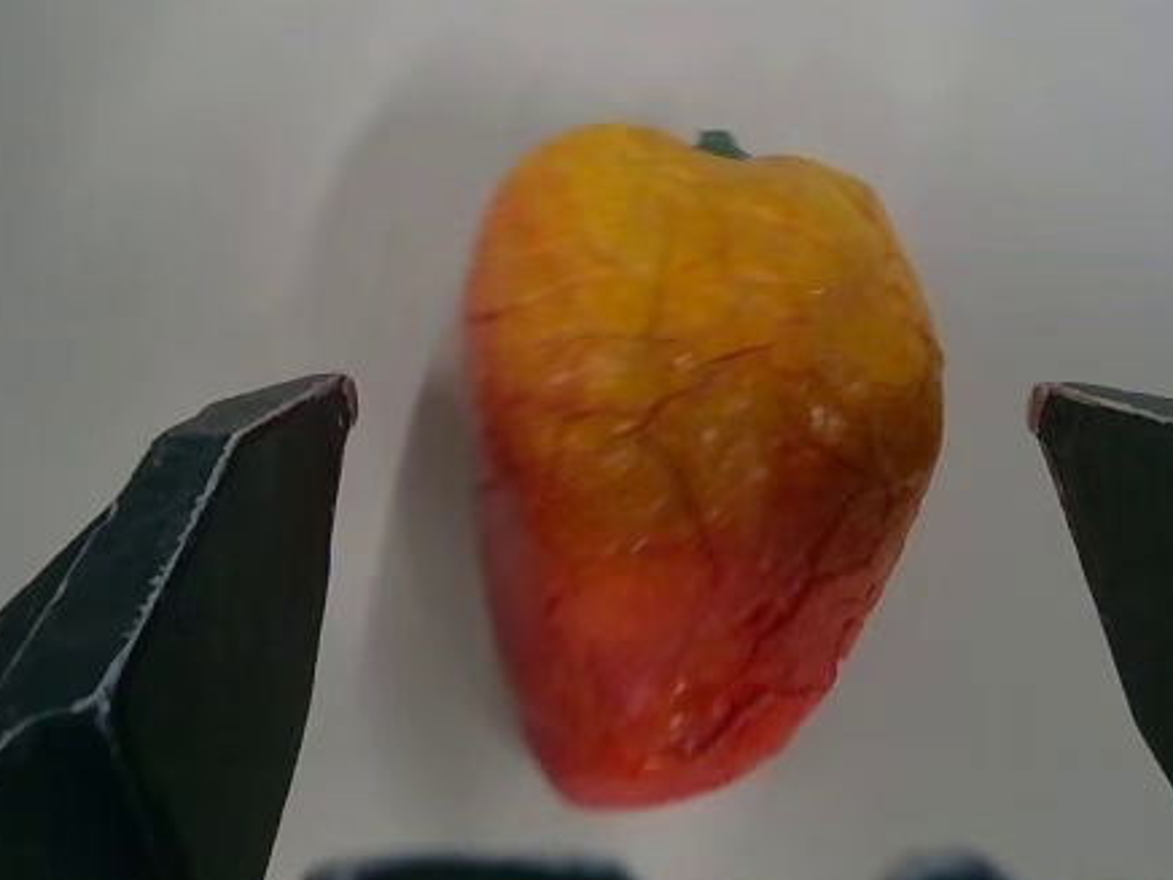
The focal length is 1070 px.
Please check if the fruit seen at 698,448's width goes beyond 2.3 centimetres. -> Yes.
